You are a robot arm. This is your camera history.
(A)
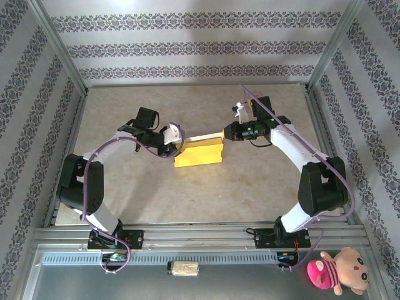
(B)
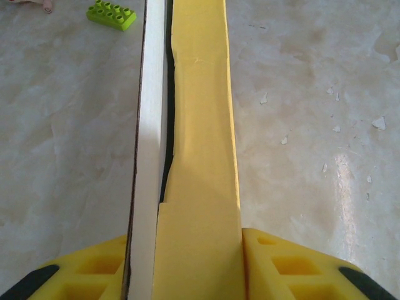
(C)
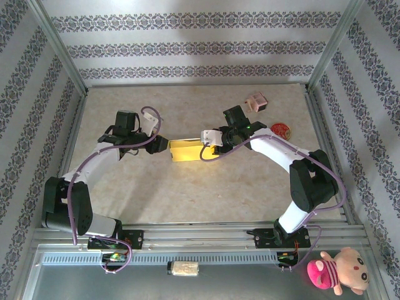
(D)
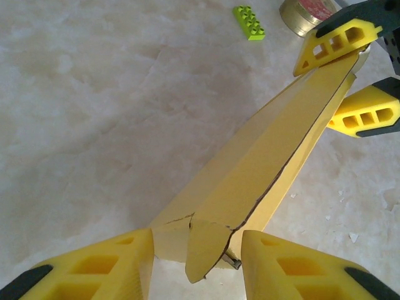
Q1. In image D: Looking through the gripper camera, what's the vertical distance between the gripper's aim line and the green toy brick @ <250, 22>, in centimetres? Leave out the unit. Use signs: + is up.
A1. 8.7

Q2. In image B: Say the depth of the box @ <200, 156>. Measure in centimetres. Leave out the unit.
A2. 9.2

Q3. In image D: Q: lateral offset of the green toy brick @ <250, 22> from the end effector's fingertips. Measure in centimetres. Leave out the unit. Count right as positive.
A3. 8.4

